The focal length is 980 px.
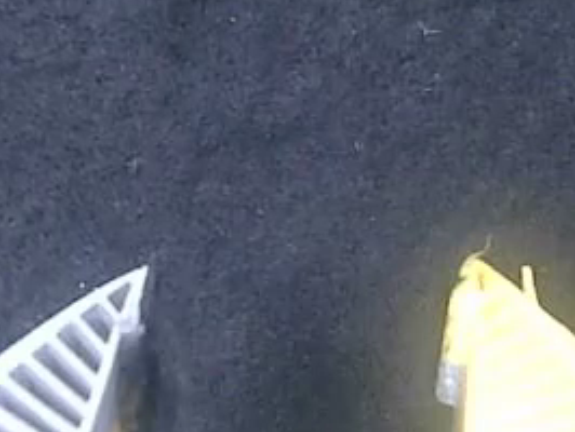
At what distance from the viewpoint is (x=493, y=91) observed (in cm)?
18.7

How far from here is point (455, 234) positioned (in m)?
0.18

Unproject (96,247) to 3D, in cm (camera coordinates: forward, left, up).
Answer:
(17.1, 3.3, -0.5)

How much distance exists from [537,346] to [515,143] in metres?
0.08

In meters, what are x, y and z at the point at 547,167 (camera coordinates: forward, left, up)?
(0.187, -0.049, 0.009)

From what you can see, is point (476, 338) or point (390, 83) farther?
point (390, 83)

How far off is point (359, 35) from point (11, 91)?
0.07m

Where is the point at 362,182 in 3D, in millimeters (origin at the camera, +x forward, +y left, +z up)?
(181, -14, 6)

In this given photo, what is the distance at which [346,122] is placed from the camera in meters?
0.18

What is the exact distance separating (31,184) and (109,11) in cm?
3.5

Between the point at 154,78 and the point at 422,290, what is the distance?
6.2cm

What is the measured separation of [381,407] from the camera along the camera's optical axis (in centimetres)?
17.5

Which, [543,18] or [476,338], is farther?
[543,18]

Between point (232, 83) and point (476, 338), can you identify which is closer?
point (476, 338)

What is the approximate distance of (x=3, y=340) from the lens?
0.545 ft

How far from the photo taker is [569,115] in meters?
0.19

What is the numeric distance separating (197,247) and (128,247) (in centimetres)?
1.2

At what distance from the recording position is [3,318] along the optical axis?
0.548 ft

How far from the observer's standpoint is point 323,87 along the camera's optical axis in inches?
7.18

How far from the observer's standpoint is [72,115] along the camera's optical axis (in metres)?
0.17
